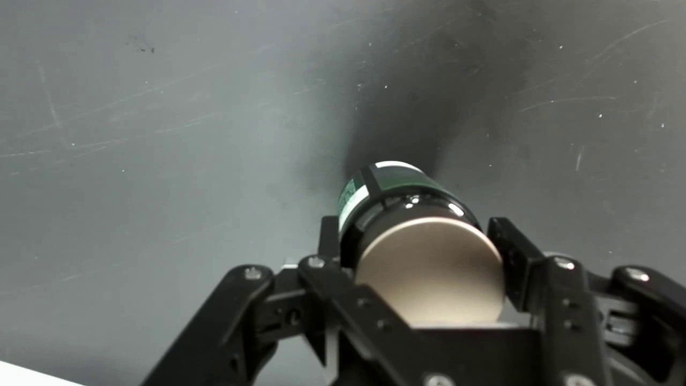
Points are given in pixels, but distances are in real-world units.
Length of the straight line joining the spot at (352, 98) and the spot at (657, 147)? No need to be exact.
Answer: 9 inches
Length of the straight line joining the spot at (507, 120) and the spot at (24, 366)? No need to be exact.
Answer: 17 inches
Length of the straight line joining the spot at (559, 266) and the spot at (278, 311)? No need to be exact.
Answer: 3 inches
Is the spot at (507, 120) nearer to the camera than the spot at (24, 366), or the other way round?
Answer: the spot at (507, 120)
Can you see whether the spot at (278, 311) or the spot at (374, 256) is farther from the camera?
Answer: the spot at (374, 256)
